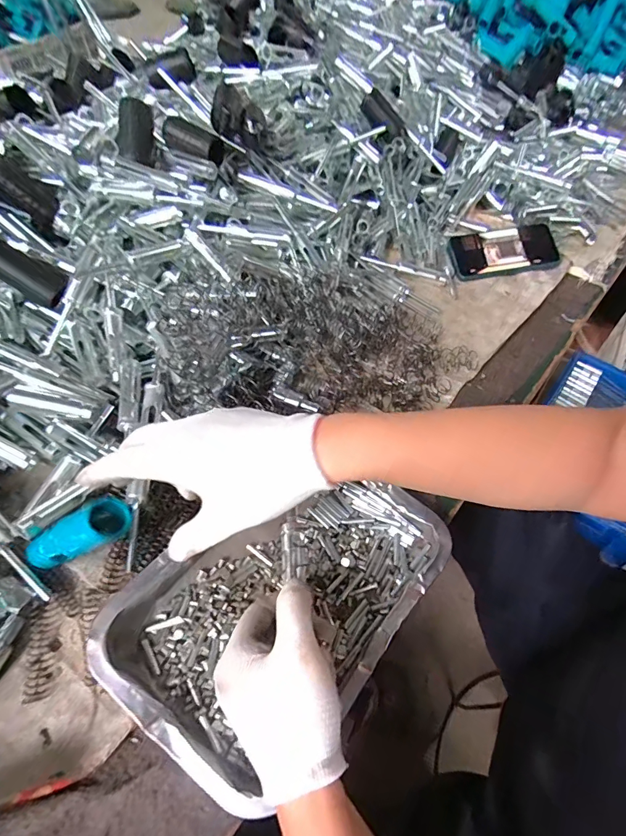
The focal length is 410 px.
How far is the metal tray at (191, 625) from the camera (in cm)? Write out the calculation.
Edges: (410, 494), (193, 782)
Physical size across the view: about 29.7 cm
Size in the image = sqrt((410 - 193)^2 + (782 - 494)^2) = 361 px
Distance = focal length * physical size / size in the image = 410 * 29.7 / 361 = 33.7 cm
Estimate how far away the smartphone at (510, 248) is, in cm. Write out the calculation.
Edges: (449, 259), (556, 244)
Physical size across the view: about 16.2 cm
Size in the image = sqrt((556 - 449)^2 + (259 - 244)^2) = 108 px
Distance = focal length * physical size / size in the image = 410 * 16.2 / 108 = 61.5 cm
